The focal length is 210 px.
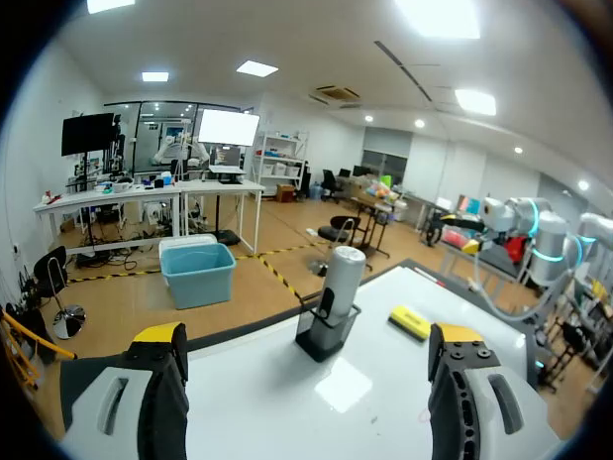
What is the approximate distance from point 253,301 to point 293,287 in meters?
0.418

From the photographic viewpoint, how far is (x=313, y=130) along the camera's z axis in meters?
5.033

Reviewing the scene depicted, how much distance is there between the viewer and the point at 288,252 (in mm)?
2454

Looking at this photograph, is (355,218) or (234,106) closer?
(355,218)

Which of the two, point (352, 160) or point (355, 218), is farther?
point (352, 160)

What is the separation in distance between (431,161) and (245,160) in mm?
4640

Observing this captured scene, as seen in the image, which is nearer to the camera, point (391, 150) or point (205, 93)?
point (205, 93)

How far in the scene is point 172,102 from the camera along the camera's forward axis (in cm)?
383.9

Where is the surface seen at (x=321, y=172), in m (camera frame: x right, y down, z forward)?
(0.409, -1.615, 5.683)

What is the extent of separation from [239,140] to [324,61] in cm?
181.0

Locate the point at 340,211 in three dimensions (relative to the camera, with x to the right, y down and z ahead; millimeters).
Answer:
(769, -421, 4754)

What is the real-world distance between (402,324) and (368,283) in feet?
0.604

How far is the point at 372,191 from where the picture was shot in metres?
2.288

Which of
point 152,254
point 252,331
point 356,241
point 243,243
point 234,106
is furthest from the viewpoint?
point 234,106

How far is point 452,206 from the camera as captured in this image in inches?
162.92

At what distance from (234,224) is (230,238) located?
0.717m

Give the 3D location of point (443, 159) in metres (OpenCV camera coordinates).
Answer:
(3.333, -1.772, 4.145)

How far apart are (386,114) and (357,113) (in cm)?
84.7

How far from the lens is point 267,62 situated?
99.81 inches

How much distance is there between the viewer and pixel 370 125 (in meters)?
5.265

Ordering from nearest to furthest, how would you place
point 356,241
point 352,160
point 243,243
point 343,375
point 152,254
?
point 343,375 → point 152,254 → point 243,243 → point 356,241 → point 352,160

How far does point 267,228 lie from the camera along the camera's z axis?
302.8cm

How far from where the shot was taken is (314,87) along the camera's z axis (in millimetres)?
3503
